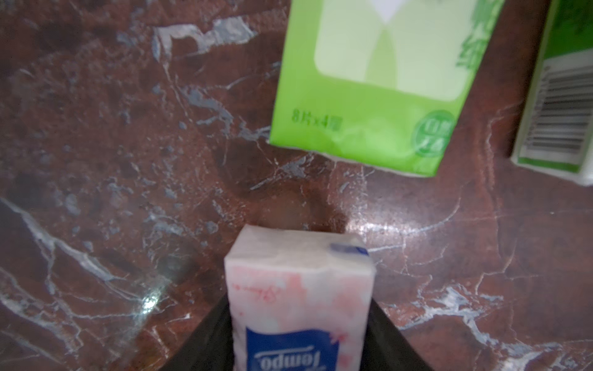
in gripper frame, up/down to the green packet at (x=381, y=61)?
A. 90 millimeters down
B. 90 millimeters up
B
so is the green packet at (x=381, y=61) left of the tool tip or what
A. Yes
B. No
B
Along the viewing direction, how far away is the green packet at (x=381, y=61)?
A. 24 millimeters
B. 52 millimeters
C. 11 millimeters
B
